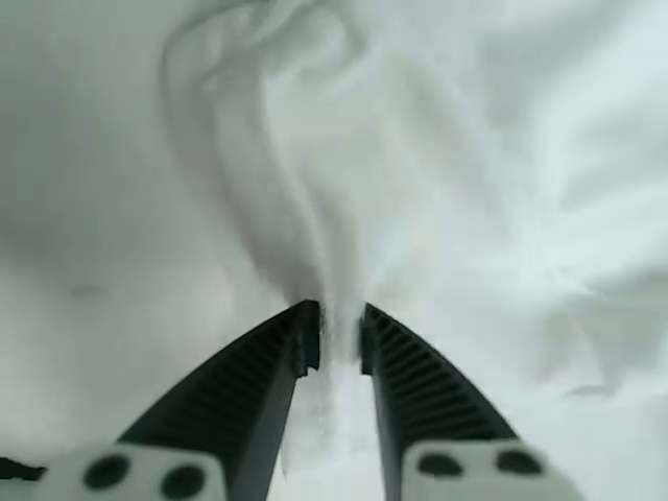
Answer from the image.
Q: Find out if the white shirt at <314, 209> is farther than 2 inches from the camera
A: No
B: Yes
A: B
Q: Could you estimate how far the surface at <214, 157> is from the camera? No need to be exact.
A: 5 inches
Q: I want to know how far the surface at <326, 26> is from the camera.
A: 3 inches
B: 5 inches
C: 7 inches
A: B
Q: Could you estimate how far the surface at <356, 117> is from the camera?
A: 10 inches
B: 19 inches
C: 5 inches
A: C
